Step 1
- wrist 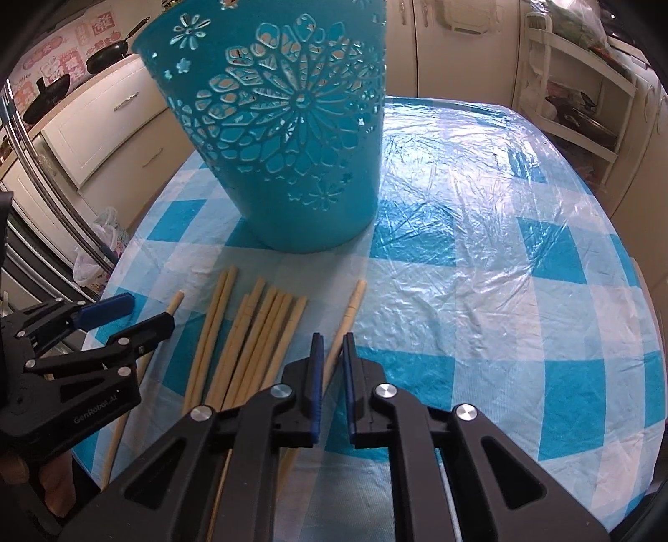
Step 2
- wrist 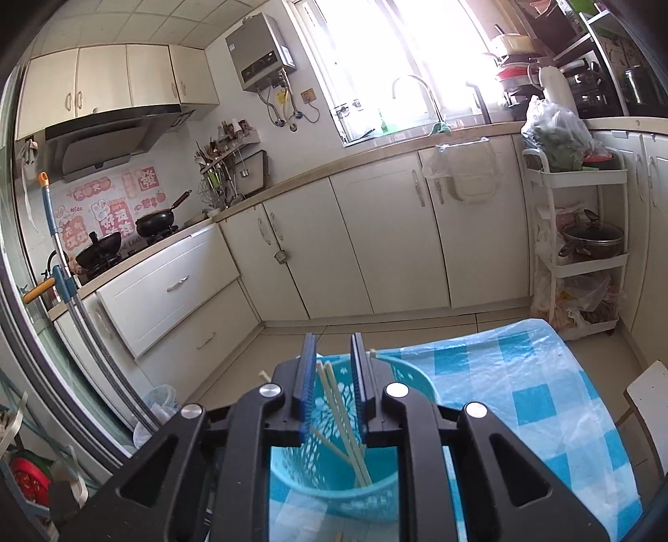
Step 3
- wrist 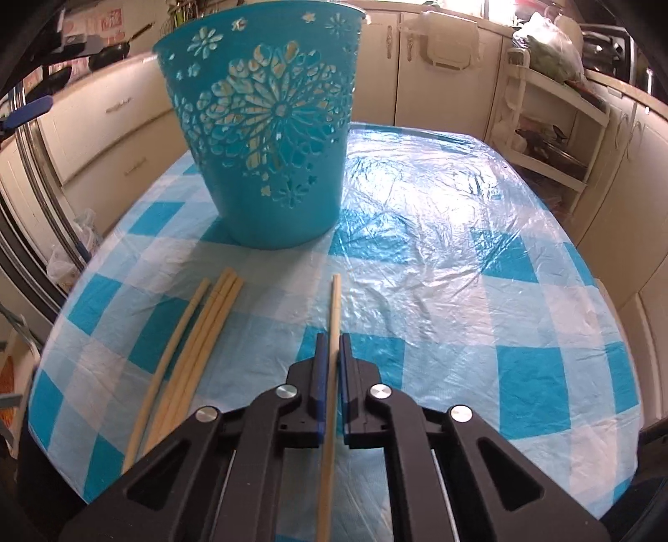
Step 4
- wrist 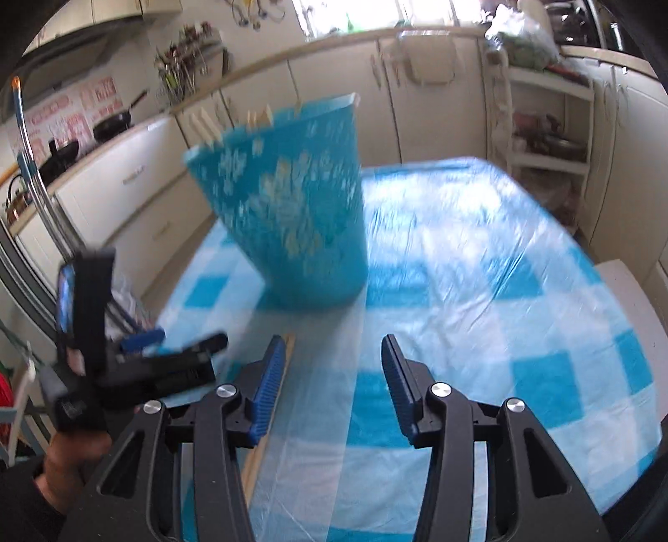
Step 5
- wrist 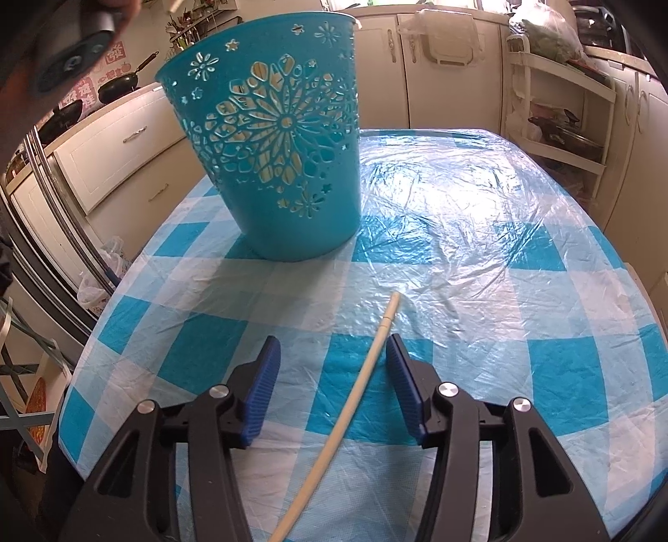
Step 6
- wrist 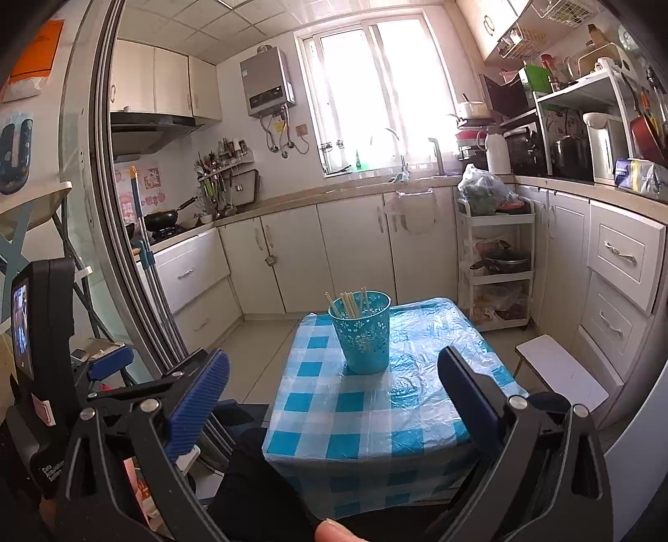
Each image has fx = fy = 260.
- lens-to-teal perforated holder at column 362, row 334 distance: 0.50m
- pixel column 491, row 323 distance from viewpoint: 1.10m
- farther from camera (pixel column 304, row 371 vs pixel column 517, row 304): Pixel column 517, row 304
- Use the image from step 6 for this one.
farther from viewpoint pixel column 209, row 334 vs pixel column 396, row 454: Pixel column 209, row 334
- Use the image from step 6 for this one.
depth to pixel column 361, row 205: 1.31m
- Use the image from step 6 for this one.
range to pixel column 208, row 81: 1.50m
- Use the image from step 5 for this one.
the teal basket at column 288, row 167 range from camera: 0.13m
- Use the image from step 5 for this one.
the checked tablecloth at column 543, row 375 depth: 0.09m
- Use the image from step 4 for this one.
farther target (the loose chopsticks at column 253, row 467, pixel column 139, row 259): Pixel column 139, row 259
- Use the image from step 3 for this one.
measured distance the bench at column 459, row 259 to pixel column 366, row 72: 0.93m
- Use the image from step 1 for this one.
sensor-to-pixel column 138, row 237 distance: 0.21m
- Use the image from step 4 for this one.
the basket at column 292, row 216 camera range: 0.15m
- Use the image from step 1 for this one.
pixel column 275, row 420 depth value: 0.07m
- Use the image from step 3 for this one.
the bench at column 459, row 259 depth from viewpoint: 0.17m
